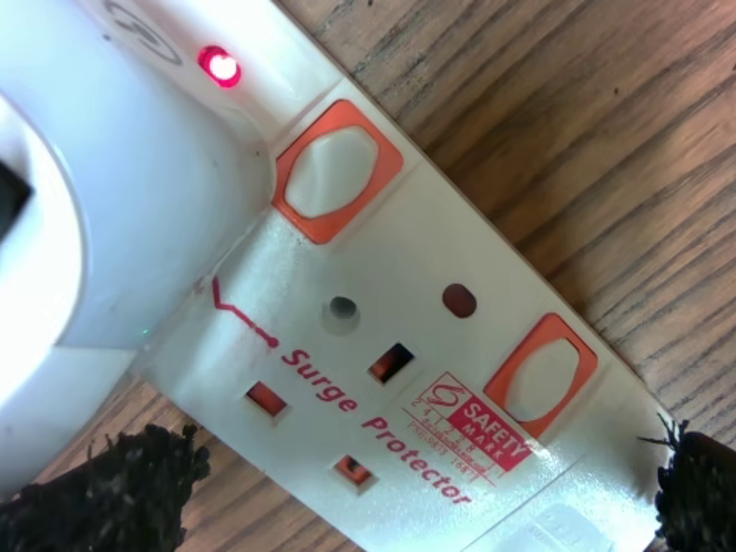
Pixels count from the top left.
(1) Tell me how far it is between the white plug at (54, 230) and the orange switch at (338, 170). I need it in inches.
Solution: 1.7 inches
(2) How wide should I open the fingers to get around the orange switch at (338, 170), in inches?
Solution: 0.8 inches
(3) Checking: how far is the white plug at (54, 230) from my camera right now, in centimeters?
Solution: 4.8 centimeters
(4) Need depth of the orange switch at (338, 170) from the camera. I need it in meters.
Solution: 0.082 meters
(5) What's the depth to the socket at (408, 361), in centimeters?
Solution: 9.0 centimeters
